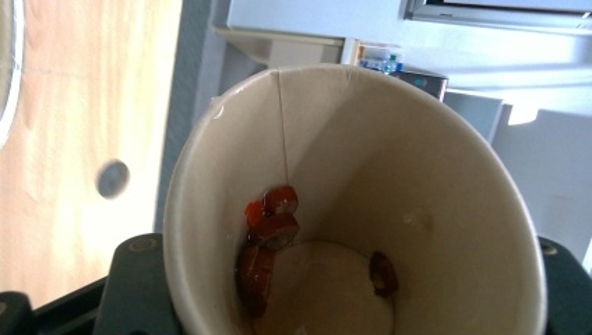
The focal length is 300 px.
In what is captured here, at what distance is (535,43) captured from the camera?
1.19 m

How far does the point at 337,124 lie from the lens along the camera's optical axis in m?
0.10

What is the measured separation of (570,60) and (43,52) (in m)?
1.71

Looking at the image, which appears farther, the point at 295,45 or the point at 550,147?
the point at 550,147

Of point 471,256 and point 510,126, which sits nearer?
point 471,256

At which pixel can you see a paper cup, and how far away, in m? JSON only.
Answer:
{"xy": [349, 203], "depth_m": 0.121}

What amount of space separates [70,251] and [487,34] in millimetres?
1502

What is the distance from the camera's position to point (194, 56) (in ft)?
4.67

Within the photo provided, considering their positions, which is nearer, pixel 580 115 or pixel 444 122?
pixel 444 122

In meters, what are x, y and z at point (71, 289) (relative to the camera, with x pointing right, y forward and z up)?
(-0.268, 0.361, -0.146)

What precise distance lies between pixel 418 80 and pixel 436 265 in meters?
1.74

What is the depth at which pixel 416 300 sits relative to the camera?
0.09 m

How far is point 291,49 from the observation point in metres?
1.46

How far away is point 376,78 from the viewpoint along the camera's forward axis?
0.09 meters

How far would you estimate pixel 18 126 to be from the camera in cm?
27.1

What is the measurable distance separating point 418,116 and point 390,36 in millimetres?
1402

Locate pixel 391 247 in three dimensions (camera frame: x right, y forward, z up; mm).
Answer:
(35, 110, -29)

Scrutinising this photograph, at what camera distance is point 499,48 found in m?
1.22
